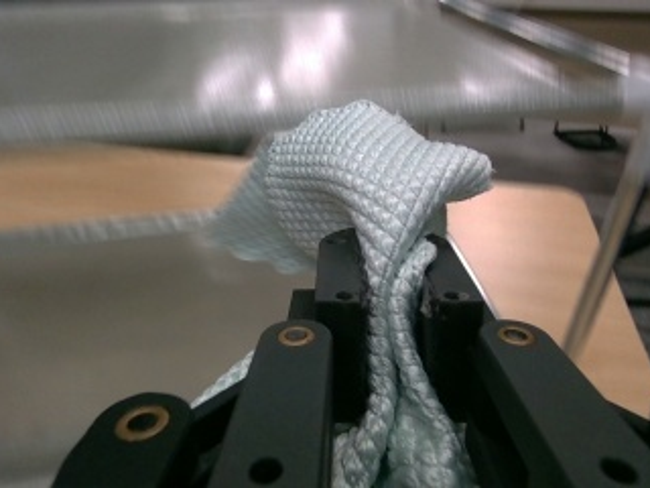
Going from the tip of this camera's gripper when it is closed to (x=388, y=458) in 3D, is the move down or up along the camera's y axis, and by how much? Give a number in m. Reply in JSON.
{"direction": "down", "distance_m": 0.033}

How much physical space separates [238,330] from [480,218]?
0.859ft

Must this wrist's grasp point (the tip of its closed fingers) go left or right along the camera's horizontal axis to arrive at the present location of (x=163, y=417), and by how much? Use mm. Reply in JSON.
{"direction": "left", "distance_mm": 35}

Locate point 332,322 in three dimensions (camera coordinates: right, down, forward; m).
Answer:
(0.001, 0.014, 0.078)

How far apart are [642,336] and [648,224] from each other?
23.67 inches

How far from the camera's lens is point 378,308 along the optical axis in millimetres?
87

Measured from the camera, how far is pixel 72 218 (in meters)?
0.466

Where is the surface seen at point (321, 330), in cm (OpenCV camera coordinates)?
(0.0, 1.4, 7.3)

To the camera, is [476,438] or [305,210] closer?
[476,438]

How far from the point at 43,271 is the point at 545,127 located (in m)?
2.406

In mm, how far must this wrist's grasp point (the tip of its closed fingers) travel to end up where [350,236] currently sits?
13

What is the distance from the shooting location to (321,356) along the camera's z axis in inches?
2.61

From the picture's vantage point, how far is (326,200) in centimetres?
11.5

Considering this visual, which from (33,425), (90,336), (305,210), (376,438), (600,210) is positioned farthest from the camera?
(600,210)

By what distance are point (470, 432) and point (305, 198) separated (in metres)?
0.072

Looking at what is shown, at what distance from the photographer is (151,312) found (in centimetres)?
35.0

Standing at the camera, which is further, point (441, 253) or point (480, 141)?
point (480, 141)

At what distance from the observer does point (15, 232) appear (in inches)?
17.64

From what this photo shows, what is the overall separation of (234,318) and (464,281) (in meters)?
0.280

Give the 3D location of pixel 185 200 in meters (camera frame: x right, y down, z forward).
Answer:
(-0.151, -0.048, 0.489)

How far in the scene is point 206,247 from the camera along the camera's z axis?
0.416m

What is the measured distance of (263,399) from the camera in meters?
0.058

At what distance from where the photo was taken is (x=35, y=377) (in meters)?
0.305

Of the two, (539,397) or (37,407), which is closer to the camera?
(539,397)

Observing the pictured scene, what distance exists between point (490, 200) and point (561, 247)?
0.095 metres

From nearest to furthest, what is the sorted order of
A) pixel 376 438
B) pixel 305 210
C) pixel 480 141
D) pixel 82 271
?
pixel 376 438 → pixel 305 210 → pixel 82 271 → pixel 480 141

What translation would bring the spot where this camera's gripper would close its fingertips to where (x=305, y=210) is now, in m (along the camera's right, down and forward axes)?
(-0.019, -0.016, 0.013)
